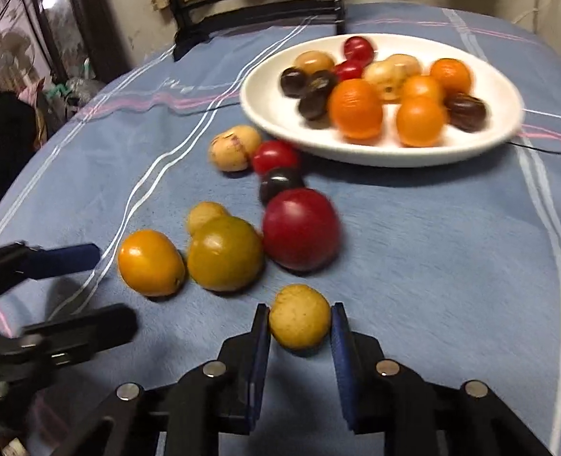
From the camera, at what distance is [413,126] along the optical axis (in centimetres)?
17.2

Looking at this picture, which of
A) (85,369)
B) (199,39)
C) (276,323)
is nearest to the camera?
(276,323)

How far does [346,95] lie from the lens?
0.603 feet

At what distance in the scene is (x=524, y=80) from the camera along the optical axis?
0.752ft

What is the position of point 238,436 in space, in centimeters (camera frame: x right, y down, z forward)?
(-2.0, 9.3, 10.8)

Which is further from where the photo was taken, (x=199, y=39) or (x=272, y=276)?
(x=199, y=39)

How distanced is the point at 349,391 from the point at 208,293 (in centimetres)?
10.8

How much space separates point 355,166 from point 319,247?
0.084 meters

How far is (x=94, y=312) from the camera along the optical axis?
0.317 ft

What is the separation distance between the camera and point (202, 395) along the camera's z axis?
66mm

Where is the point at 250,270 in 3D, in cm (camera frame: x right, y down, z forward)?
(-1.5, 2.1, 14.5)

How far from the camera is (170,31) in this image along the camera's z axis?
3.893ft

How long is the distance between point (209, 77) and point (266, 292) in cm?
35.1

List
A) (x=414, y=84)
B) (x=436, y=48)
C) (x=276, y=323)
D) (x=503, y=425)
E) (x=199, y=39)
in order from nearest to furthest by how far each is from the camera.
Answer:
1. (x=503, y=425)
2. (x=276, y=323)
3. (x=414, y=84)
4. (x=436, y=48)
5. (x=199, y=39)

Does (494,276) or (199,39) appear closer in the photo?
(494,276)

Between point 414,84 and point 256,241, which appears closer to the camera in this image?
point 256,241

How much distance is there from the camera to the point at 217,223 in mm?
149

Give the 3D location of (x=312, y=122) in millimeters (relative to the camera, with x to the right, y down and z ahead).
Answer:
(26, -88, 235)

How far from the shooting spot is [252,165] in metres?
0.220

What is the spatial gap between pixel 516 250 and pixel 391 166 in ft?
0.301

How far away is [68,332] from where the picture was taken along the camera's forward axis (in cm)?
8.5

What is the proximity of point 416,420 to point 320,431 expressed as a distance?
0.224 ft
